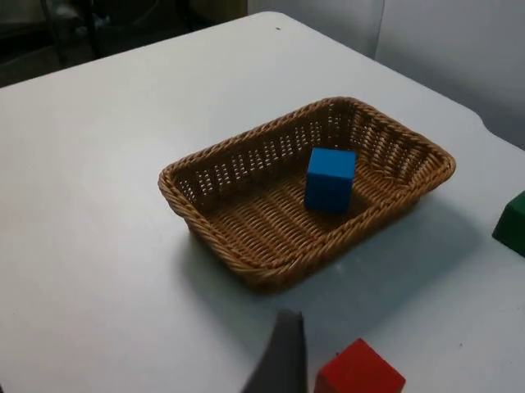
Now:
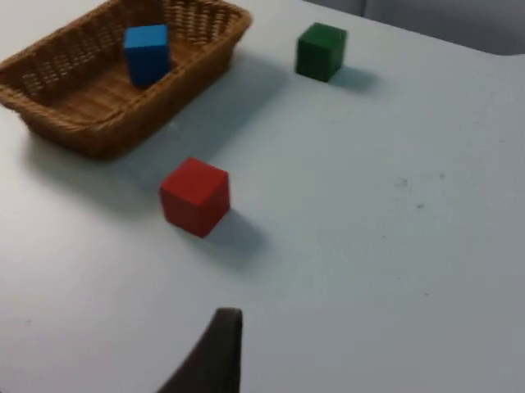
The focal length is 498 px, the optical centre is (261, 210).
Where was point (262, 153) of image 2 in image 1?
[439, 338]
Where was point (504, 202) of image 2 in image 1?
out of view
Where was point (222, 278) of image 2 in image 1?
out of view
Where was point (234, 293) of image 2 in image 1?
out of view
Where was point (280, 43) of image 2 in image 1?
[478, 191]
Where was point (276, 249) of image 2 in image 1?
out of view
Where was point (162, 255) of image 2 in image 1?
out of view
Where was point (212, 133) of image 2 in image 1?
[382, 291]
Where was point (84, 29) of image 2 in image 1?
[268, 136]
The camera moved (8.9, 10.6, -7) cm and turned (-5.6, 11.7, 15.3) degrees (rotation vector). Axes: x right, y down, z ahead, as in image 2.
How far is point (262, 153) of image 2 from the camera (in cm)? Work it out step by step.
In image 1: (439, 338)
Lens distortion: small
With the camera's turn undone = (439, 338) rotated by (5.6, -11.7, -15.3) degrees = (349, 248)
Parallax in y = 248 - 153 = 95 px
Pixels from centre = 248 - 210 = 38 px
Depth = (focal length * move down - pixels from centre * move ahead) / parallax = (498 * 10.6 - 38 * (-7)) / 95 = (5278.8 - (-266)) / 95 = 5544.8 / 95 = 58.4 cm
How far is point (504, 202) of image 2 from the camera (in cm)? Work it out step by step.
In image 1: out of view, so can't triangulate
Estimated depth: about 53.1 cm
